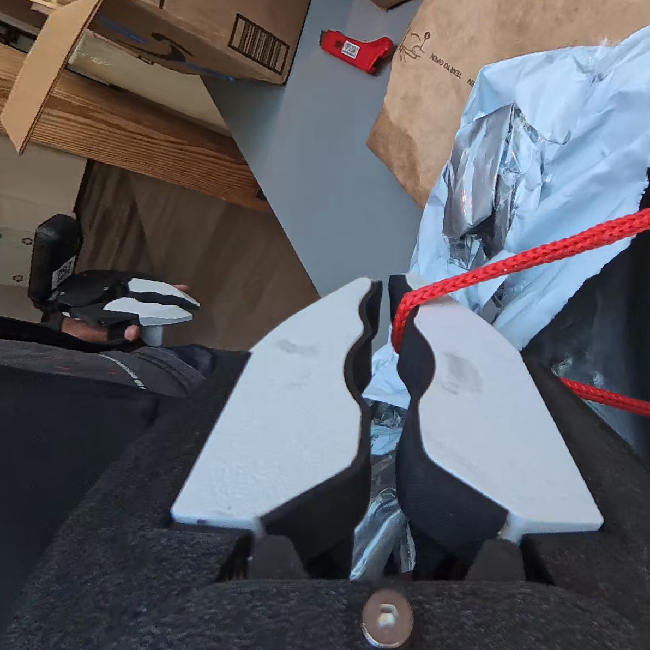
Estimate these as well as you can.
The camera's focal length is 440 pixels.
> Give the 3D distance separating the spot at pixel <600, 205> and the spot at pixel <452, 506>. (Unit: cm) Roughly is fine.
14
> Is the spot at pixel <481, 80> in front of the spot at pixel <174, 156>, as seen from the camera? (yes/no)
yes
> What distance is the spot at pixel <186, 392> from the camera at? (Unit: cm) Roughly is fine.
44
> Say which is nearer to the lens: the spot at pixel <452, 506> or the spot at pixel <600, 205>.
spot at pixel <452, 506>
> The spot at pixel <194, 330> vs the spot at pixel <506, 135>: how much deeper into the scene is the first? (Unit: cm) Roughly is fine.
237
